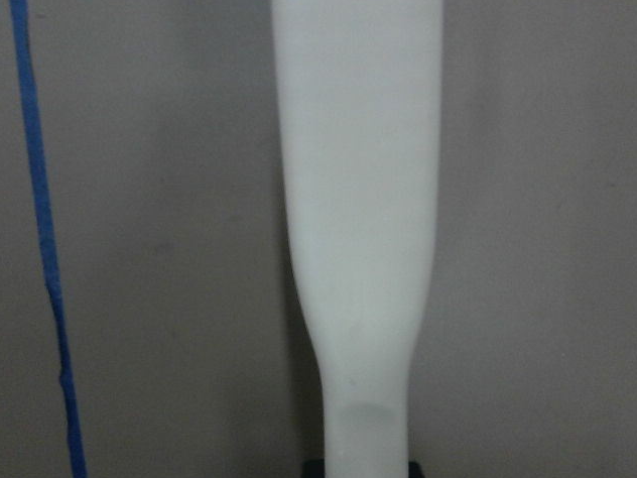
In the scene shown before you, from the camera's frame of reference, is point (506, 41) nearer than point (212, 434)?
Yes

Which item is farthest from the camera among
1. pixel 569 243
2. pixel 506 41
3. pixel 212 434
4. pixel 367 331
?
pixel 212 434

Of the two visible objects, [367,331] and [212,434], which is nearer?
[367,331]

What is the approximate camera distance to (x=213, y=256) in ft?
0.949

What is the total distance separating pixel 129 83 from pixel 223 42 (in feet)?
0.193

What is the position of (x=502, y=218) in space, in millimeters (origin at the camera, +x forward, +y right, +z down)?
(285, 112, -13)

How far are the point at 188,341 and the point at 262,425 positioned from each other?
76 mm

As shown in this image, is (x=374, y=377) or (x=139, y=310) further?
(x=139, y=310)

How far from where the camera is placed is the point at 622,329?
0.301m

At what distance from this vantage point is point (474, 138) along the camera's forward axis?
274 millimetres

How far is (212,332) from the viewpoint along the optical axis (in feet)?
0.985

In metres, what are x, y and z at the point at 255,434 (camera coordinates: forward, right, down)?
(0.316, -0.043, 0.132)

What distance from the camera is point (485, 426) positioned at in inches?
12.45

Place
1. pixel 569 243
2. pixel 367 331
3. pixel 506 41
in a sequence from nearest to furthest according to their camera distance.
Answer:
pixel 367 331
pixel 506 41
pixel 569 243

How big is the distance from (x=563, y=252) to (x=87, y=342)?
1.011 ft

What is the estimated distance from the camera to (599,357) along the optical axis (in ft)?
1.002

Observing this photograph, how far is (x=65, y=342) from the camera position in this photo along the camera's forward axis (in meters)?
0.301

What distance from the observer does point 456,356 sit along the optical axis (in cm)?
30.5

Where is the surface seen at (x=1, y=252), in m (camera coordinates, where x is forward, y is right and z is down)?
(0.288, -0.196, 0.008)

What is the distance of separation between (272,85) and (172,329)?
6.46 inches

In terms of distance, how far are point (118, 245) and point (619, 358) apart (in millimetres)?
330

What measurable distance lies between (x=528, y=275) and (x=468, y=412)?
10.1 cm

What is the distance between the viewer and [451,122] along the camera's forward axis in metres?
0.272
